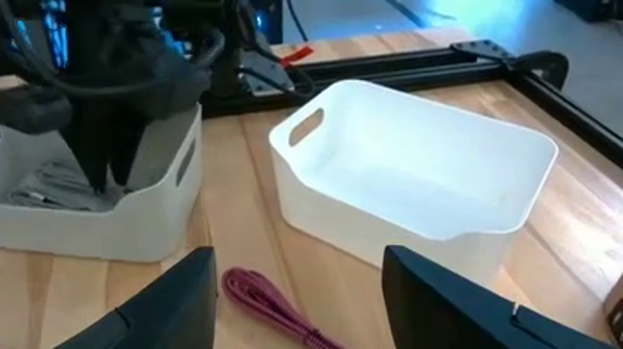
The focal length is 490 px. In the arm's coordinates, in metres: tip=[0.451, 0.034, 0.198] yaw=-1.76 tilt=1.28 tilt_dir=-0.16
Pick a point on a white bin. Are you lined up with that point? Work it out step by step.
White bin: pixel (411, 173)
Going straight down, the gripper lands: below the picture
Error right in the picture ≈ 0.111 m
Error up in the picture ≈ 0.299 m
Picture right, in the arm's axes = (cos(yaw), sin(yaw)) = (cos(-1.76), sin(-1.76)) = (-0.188, -0.982)
Picture up, in the arm's axes = (-sin(yaw), cos(yaw)) = (0.982, -0.188)
Move = error right × picture right + error up × picture up = 0.111 × (-0.188, -0.982) + 0.299 × (0.982, -0.188) = (0.273, -0.165) m
Target = tip + move = (0.451, 0.034) + (0.273, -0.165) = (0.724, -0.131) m
Distance to move = √(0.273² + (-0.165)²) = 0.319 m
Lined up (within 0.02 m)? 0.319 ≥ 0.02, so no
